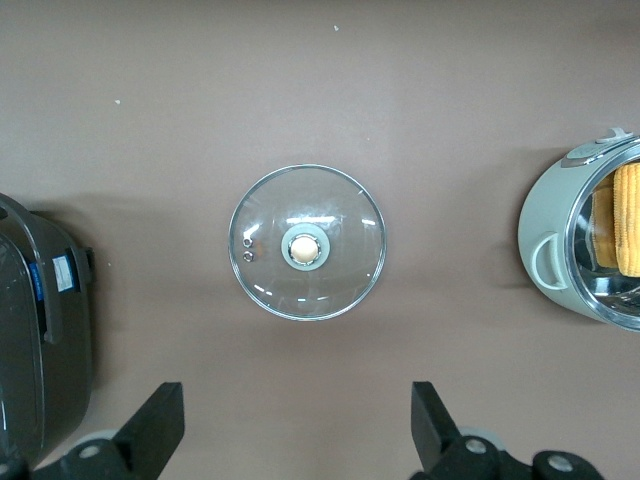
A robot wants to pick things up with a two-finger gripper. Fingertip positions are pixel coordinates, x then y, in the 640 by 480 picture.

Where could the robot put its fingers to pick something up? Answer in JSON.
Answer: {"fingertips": [[275, 245], [336, 250]]}

